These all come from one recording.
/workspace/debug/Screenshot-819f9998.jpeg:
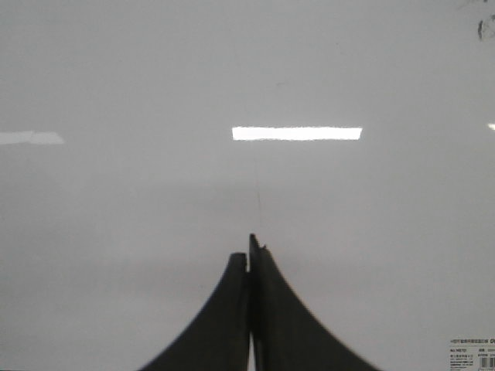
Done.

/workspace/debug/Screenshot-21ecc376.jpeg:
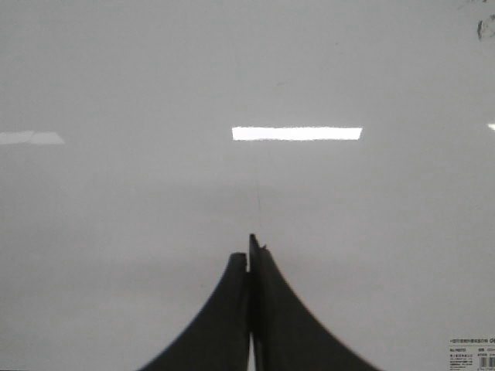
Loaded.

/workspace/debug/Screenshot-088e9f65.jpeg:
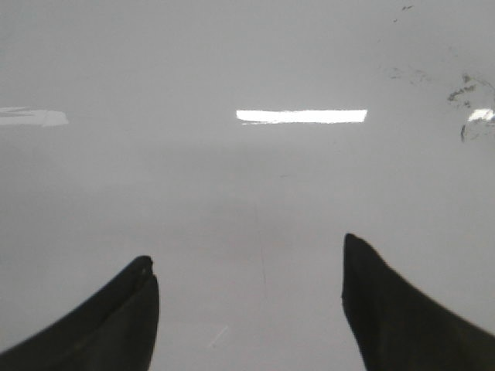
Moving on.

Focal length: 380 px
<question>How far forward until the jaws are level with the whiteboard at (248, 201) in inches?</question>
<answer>approximately 8.9 inches</answer>
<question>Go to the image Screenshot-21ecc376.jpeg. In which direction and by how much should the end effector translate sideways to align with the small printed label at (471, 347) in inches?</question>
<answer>7.2 inches to the right</answer>
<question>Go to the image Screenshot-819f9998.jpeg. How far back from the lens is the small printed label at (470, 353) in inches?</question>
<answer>approximately 12.5 inches</answer>
